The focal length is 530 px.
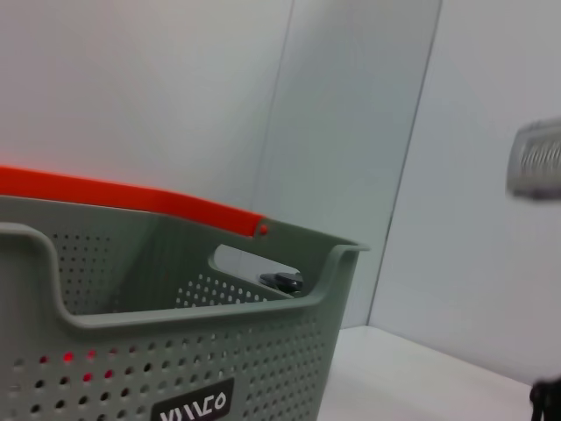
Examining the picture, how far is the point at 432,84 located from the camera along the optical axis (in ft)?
3.125

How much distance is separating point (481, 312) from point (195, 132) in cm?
58.4

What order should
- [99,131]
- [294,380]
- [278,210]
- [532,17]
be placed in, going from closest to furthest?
[294,380]
[99,131]
[278,210]
[532,17]

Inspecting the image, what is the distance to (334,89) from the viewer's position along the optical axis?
2.489 ft

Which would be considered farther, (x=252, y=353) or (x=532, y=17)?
(x=532, y=17)

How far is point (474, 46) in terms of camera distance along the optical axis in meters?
0.914

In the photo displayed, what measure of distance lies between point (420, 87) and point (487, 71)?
11.2 centimetres

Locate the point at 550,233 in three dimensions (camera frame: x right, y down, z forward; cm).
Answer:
(42.8, 3.1, 83.7)

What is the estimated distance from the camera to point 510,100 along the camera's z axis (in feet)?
2.881

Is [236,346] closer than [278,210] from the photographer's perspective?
Yes

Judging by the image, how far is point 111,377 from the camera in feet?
0.781

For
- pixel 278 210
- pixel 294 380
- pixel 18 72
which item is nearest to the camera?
pixel 294 380

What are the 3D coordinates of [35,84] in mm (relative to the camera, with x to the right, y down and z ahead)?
(-199, -107, 447)

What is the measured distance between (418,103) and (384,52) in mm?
162

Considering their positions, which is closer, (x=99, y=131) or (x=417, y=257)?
(x=99, y=131)

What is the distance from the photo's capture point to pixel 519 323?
856mm

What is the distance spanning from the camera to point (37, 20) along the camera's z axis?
437 mm

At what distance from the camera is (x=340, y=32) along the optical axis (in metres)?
0.741

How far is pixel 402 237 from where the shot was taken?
0.970 metres

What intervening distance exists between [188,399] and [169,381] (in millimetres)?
20

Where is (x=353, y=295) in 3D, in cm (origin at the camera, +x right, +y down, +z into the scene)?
(13.8, 14.3, 94.2)

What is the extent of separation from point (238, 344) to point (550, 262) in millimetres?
698

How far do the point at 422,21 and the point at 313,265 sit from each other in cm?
62.0
